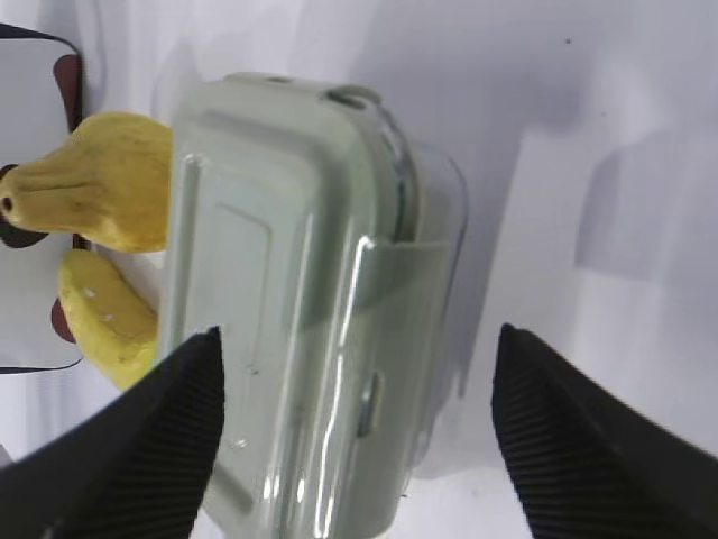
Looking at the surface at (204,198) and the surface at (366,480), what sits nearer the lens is the surface at (366,480).
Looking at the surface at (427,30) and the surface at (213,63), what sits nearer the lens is the surface at (427,30).
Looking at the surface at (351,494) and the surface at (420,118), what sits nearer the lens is the surface at (351,494).
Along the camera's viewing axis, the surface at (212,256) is 173 mm out.
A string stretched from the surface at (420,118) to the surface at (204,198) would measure 76 mm.
